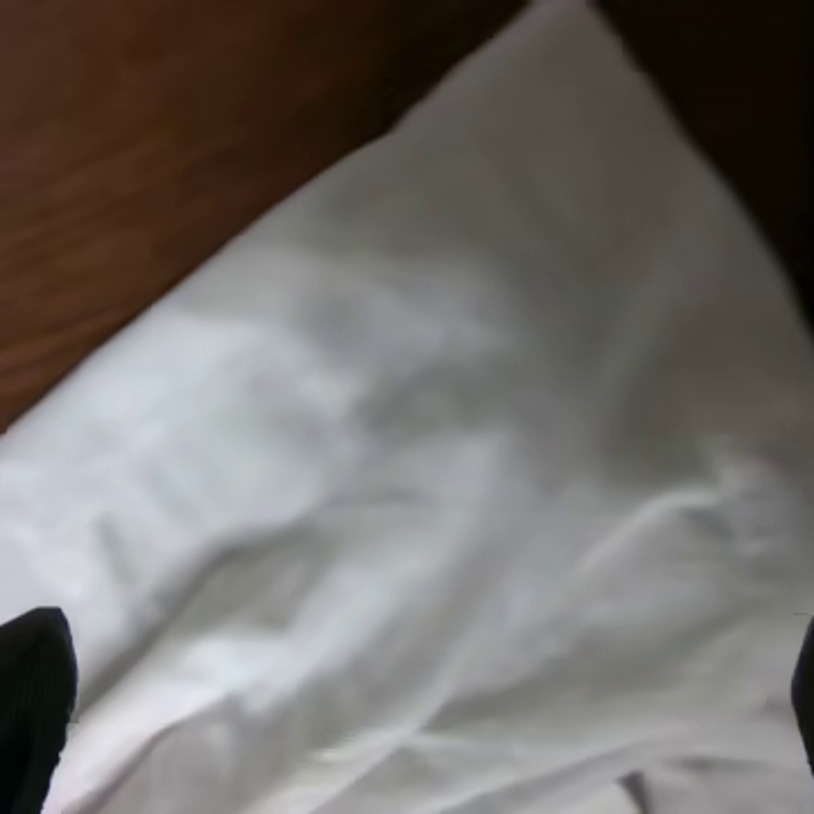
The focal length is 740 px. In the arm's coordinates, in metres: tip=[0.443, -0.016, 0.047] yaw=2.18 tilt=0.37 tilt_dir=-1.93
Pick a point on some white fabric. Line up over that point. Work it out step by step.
White fabric: at (442, 521)
Where the gripper would land: (491, 548)
Offset right in the picture ~ -0.010 m
Offset up in the picture ~ 0.005 m
Picture right, in the arm's axes = (cos(yaw), sin(yaw)) = (cos(2.18), sin(2.18)) = (-0.572, 0.820)
Picture up, in the arm's axes = (-sin(yaw), cos(yaw)) = (-0.820, -0.572)
Move = offset right * picture right + offset up * picture up = -0.010 * (-0.572, 0.820) + 0.005 * (-0.820, -0.572) = (0.002, -0.011) m
New position = tip + move = (0.443, -0.016) + (0.002, -0.011) = (0.445, -0.027) m
Distance to move = sqrt(0.002**2 + (-0.011)**2) = 0.011 m
Already lined up (within 0.02 m)? 0.011 < 0.02, so yes
